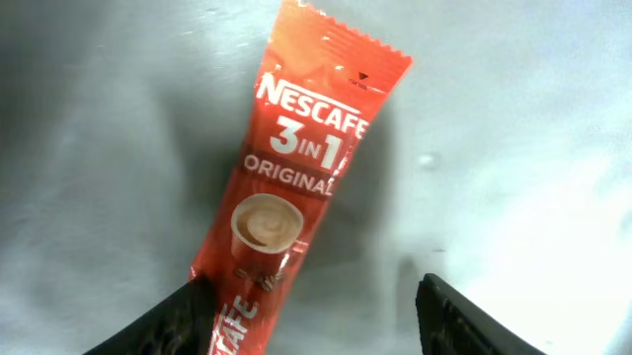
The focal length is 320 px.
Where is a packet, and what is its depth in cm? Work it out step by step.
Pixel: (330, 72)
Edge pixels: (216, 288), (348, 29)
Span in the image = √((348 - 216)² + (288 - 29)²) = 291 px
Real span ≈ 8.1 cm
Distance = focal length × real span / span in the image = 320 × 8.1 / 291 = 8.9 cm
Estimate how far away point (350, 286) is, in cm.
11.1
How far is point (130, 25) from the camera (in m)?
0.079
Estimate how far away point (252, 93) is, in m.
0.089
